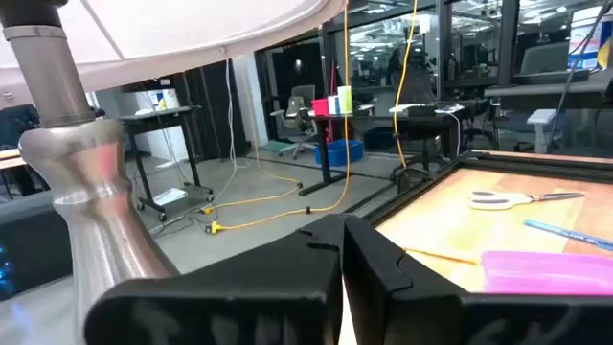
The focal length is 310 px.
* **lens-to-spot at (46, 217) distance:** 2.36 meters
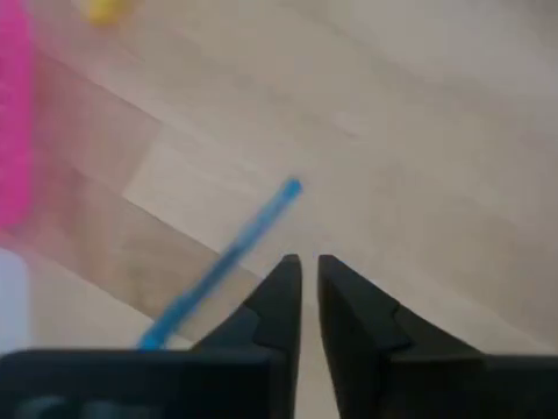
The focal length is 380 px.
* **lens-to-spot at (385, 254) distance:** 0.22 meters
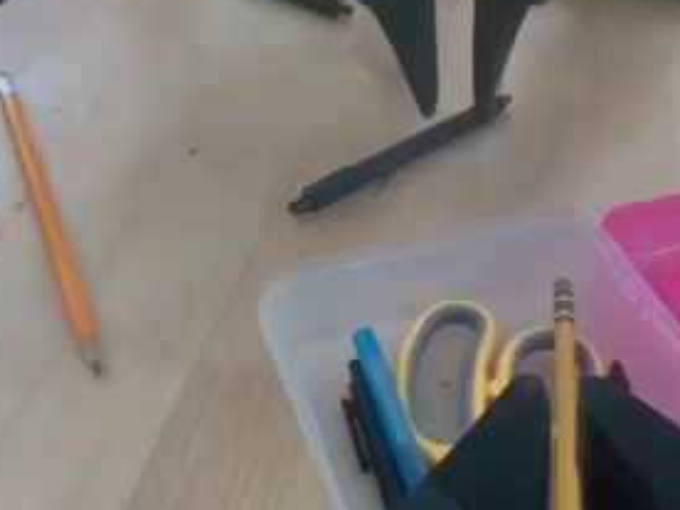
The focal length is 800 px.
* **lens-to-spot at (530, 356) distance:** 0.29 meters
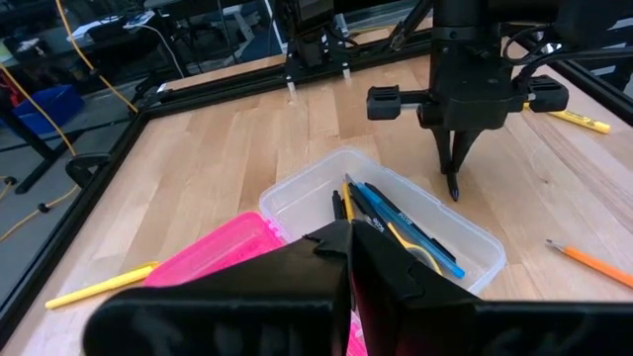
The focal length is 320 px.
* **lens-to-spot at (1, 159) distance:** 2.96 meters
